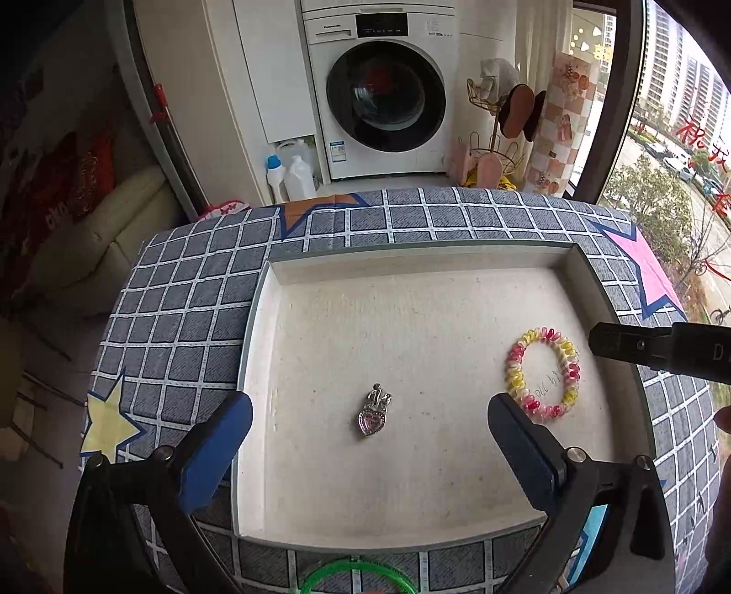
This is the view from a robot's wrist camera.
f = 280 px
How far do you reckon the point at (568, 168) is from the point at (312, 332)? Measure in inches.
40.7 inches
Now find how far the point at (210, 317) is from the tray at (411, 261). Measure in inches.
7.7 inches
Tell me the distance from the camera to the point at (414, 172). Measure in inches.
50.4 inches
